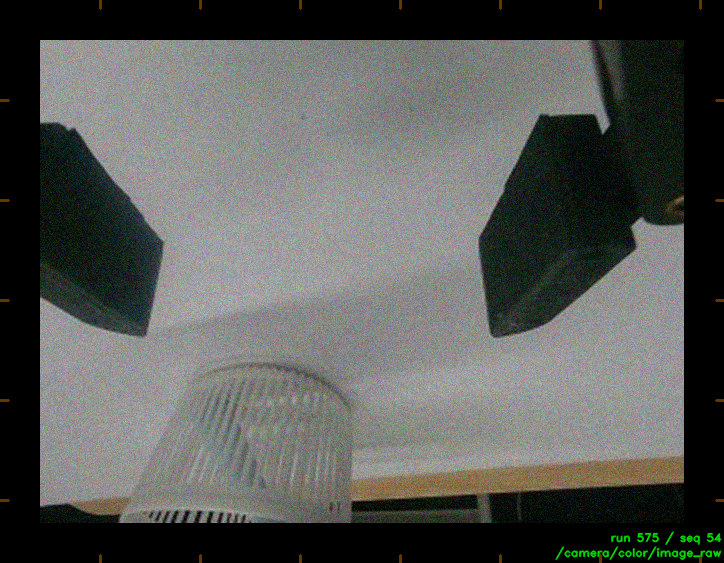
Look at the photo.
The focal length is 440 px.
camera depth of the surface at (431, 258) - 215 millimetres
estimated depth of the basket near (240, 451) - 242 millimetres
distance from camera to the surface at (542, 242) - 78 millimetres
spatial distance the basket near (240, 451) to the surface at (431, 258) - 150 millimetres
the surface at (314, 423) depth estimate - 268 millimetres
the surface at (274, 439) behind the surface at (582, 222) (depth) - 179 millimetres
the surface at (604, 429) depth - 307 millimetres
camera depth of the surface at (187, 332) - 274 millimetres
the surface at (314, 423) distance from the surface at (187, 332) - 99 millimetres
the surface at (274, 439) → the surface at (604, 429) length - 225 millimetres
